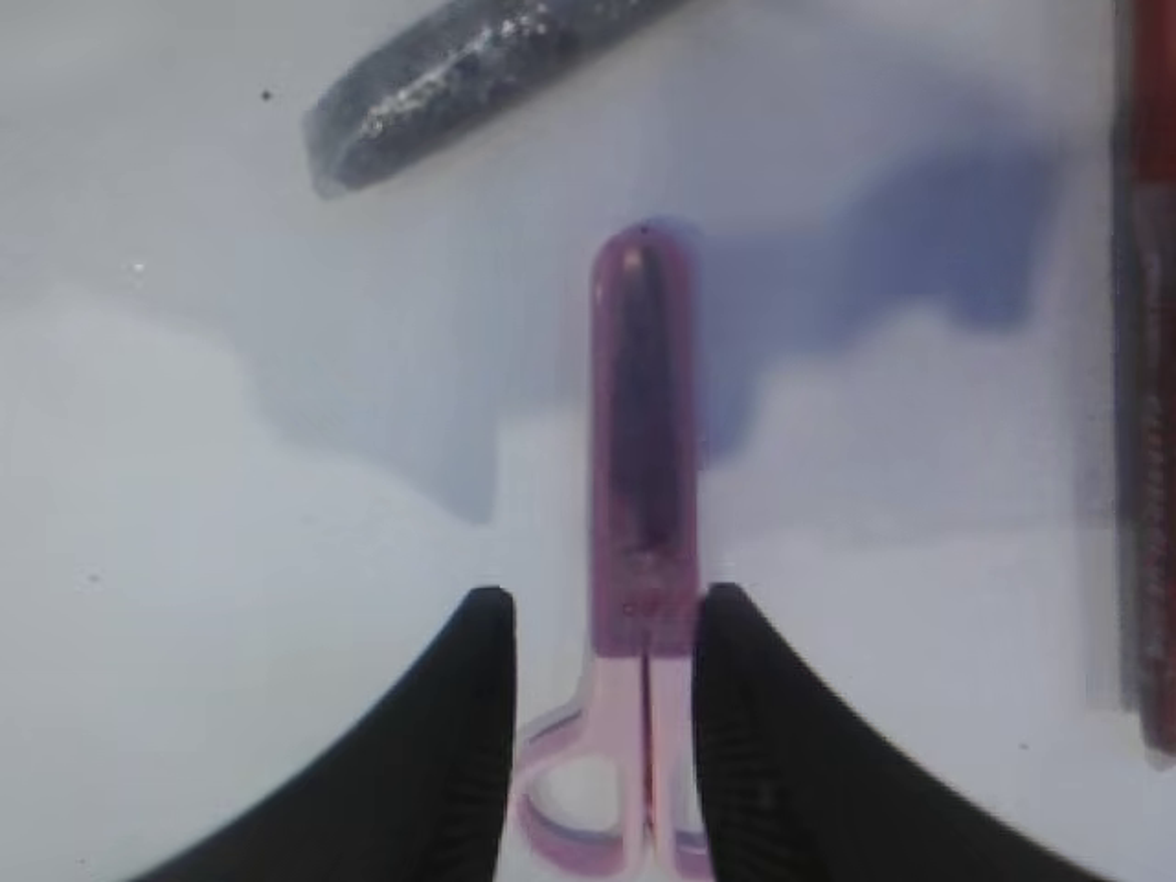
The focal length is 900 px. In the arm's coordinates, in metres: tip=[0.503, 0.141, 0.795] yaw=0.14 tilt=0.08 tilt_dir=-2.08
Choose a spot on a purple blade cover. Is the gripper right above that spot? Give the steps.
Purple blade cover: pixel (644, 515)
Going straight down, the gripper lands at: (612, 536)
Offset right in the picture ≈ 0.005 m
Offset up in the picture ≈ 0.004 m
Picture right, in the arm's axes = (cos(yaw), sin(yaw)) = (cos(0.14), sin(0.14)) = (0.990, 0.140)
Picture up, in the arm's axes = (-sin(yaw), cos(yaw)) = (-0.140, 0.990)
Move = offset right × picture right + offset up × picture up = 0.005 × (0.990, 0.140) + 0.004 × (-0.140, 0.990) = (0.004, 0.005) m
New position = tip + move = (0.503, 0.141) + (0.004, 0.005) = (0.507, 0.146) m
Distance to move = √(0.004² + 0.005²) = 0.006 m
Lined up (within 0.02 m)? 0.006 < 0.02, so yes
